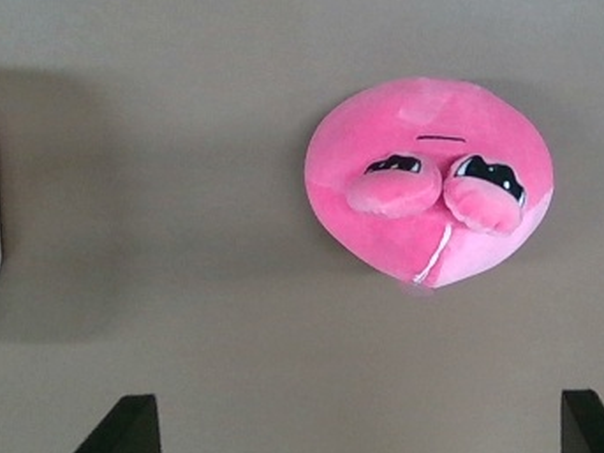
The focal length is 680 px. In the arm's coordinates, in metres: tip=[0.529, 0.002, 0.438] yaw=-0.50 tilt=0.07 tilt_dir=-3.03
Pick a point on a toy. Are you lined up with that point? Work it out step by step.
Toy: at (428, 180)
Going straight down, the gripper lands at: (409, 186)
Error right in the image ≈ 0.012 m
Error up in the image ≈ 0.003 m
Image right, in the arm's axes = (cos(yaw), sin(yaw)) = (cos(-0.50), sin(-0.50)) = (0.878, -0.479)
Image up, in the arm's axes = (-sin(yaw), cos(yaw)) = (0.479, 0.878)
Move = error right × image right + error up × image up = 0.012 × (0.878, -0.479) + 0.003 × (0.479, 0.878) = (0.012, -0.003) m
Goal = tip + move = (0.529, 0.002) + (0.012, -0.003) = (0.541, -0.001) m
Length of the move = √(0.012² + (-0.003)²) = 0.012 m
Lined up (within 0.02 m)? 0.012 < 0.02, so yes
